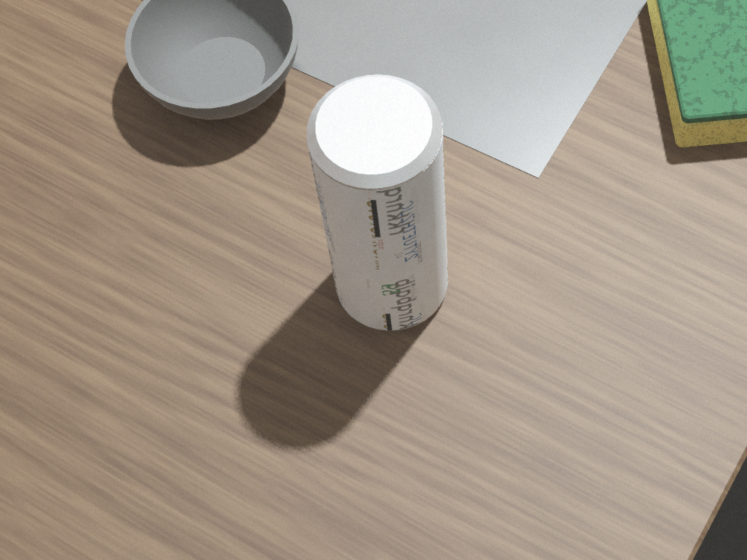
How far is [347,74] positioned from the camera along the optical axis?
0.697m

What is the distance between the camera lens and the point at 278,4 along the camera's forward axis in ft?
2.250

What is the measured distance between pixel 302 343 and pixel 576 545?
0.508 feet

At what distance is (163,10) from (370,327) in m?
0.203

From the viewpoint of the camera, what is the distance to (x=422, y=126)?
51.9 cm

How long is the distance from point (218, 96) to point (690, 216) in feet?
0.799

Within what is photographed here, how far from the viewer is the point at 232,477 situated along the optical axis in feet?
1.968

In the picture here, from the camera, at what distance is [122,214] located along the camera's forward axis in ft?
2.189

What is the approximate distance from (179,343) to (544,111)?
8.49 inches

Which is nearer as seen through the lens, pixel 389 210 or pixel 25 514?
pixel 389 210

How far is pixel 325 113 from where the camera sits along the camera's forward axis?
525 millimetres

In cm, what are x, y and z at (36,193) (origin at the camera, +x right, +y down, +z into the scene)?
(-16.9, -4.3, 67.6)

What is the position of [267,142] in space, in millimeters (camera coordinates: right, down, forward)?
(-54, -69, 681)

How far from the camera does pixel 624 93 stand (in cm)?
68.1

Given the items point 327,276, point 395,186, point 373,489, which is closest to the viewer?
point 395,186

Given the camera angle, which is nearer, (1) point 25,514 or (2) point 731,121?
(1) point 25,514

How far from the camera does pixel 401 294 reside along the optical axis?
592 millimetres
